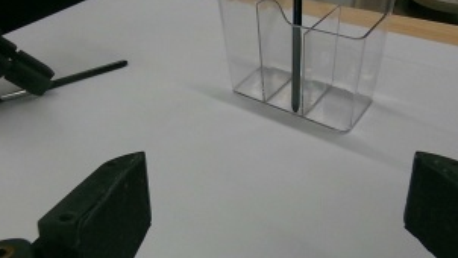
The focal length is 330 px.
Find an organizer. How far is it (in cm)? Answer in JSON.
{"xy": [348, 5], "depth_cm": 26.1}
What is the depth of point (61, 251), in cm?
6.1
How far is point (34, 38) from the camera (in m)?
0.474
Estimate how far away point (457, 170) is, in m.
0.086
